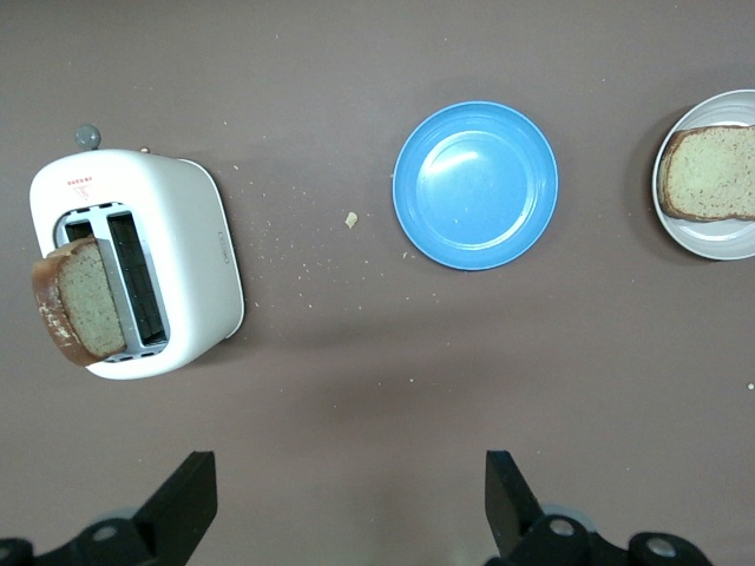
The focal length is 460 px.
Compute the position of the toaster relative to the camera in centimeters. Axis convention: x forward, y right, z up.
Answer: (42.3, -21.5, 7.5)
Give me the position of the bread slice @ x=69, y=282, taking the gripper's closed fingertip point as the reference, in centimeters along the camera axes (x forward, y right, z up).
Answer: (21.7, -25.2, 6.7)
